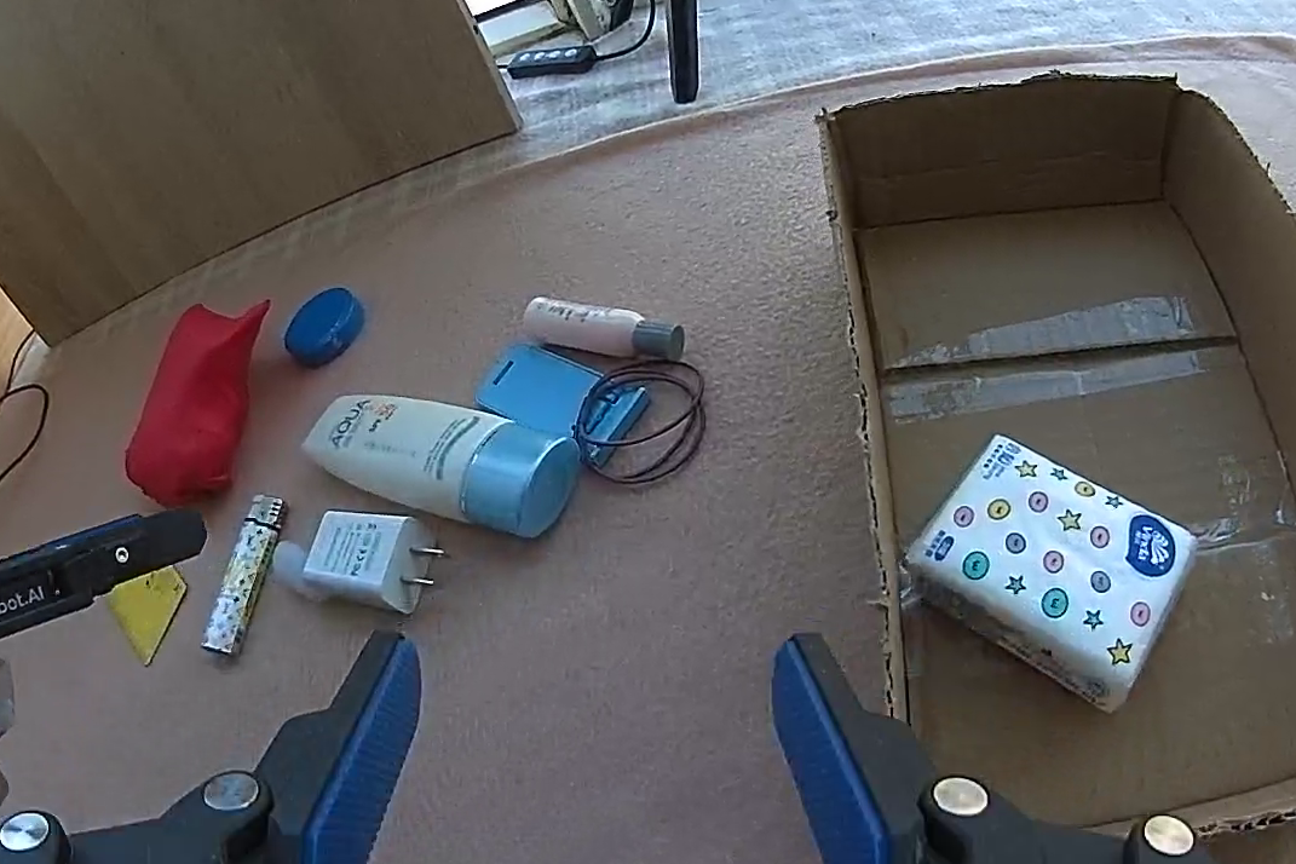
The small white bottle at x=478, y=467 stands 2.8 cm high.
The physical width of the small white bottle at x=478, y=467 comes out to 4.3 cm.
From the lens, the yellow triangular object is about 34.2 cm away.
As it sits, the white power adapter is 2.2 cm tall.
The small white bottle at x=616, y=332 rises 1.9 cm from the table.
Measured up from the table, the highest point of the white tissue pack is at 4.0 cm.
